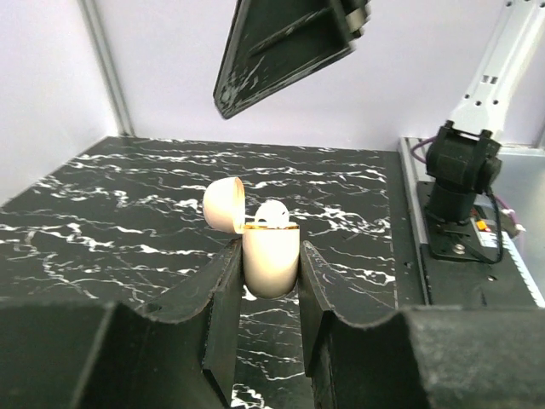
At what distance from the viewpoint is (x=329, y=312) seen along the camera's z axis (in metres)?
0.073

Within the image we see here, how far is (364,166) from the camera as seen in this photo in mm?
683

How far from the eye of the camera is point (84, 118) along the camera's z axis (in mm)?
798

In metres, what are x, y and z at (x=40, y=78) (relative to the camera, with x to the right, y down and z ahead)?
(-0.479, -0.264, 0.673)

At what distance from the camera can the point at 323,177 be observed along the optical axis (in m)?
0.654

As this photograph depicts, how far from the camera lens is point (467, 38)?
25.59 inches

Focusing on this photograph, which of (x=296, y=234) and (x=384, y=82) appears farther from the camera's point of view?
(x=384, y=82)

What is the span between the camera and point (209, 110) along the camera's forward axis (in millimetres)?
847

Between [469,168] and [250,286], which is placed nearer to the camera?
[250,286]

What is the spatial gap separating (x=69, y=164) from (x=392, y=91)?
74.3 cm

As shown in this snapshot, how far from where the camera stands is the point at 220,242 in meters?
0.511

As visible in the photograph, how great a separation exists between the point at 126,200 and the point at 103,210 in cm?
4.4

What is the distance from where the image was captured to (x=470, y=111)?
42.0cm

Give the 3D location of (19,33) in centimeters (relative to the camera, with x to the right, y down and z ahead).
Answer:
(-48.0, -32.8, 62.0)

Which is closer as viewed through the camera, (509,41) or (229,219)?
(229,219)

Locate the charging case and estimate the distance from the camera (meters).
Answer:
(271, 260), 0.120 meters

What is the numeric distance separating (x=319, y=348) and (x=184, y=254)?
1.446 ft

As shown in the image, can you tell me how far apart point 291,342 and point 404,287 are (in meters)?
0.174
